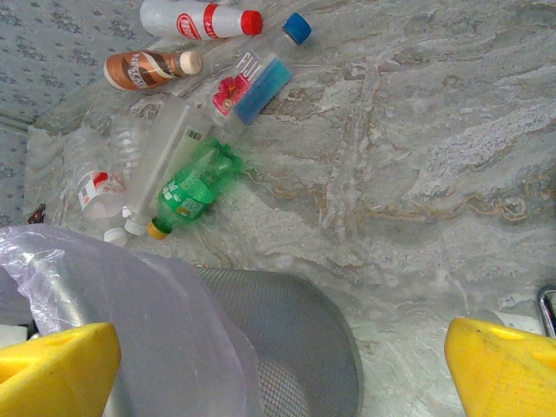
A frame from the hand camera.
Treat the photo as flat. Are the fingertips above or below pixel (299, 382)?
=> above
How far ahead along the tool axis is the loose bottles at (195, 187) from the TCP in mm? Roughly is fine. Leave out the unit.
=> 327
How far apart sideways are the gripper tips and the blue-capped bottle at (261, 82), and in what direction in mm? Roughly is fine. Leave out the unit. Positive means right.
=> -22
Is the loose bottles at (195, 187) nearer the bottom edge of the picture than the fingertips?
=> no
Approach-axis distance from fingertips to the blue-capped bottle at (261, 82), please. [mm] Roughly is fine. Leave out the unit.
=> 372
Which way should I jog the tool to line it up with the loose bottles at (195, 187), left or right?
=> left
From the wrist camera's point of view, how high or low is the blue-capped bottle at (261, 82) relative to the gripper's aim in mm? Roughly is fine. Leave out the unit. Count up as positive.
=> 35
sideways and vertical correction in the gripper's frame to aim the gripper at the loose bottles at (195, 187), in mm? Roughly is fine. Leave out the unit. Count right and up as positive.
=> [-104, -85]
